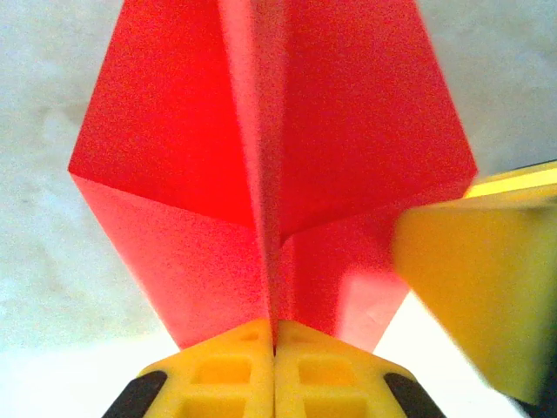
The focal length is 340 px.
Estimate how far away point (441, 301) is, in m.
0.069
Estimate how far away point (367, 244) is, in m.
0.090
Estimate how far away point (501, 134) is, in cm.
11.5
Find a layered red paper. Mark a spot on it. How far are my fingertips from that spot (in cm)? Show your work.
Where the fingertips would meet: pixel (275, 337), depth: about 9.4 cm
Layered red paper: pixel (259, 138), depth: about 8.7 cm
Forward = object depth - fingertip depth = 8.7 - 9.4 = -0.7 cm
Right of the fingertips: about -0.4 cm
Down from the fingertips: about -5.3 cm
Distance = sqrt(forward^2 + right^2 + down^2) = sqrt((-0.7)^2 + (-0.4)^2 + (-5.3)^2) = 5.4 cm
